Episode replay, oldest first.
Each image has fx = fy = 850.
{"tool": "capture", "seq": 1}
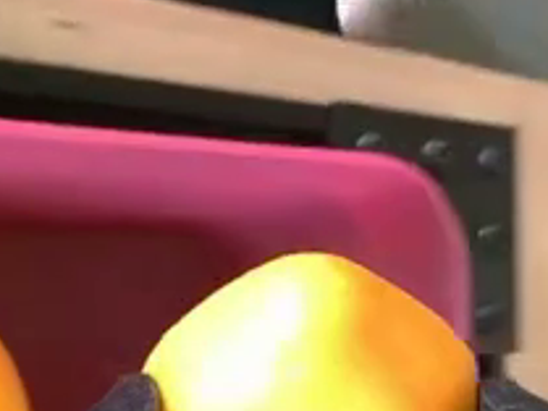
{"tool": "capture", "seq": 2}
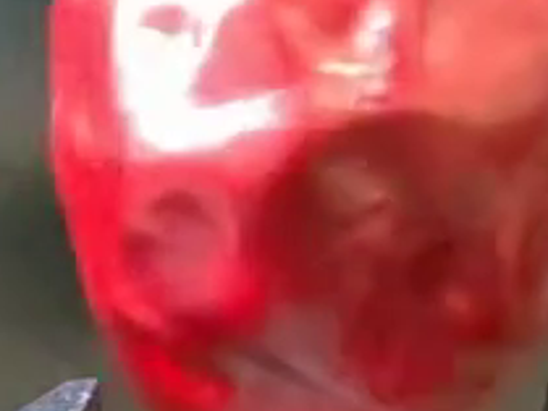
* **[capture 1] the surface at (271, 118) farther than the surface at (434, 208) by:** 6 cm.
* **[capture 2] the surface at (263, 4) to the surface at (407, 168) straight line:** 2 cm.
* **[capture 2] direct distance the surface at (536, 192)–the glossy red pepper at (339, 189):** 2 cm.
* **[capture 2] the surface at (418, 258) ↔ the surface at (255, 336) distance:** 2 cm.
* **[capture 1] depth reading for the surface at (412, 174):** 14 cm.
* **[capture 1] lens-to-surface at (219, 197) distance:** 15 cm.
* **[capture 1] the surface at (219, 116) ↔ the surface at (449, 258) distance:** 7 cm.
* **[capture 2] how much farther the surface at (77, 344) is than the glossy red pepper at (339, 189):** 8 cm.
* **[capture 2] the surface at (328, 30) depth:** 8 cm.
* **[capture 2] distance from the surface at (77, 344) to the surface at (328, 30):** 10 cm.
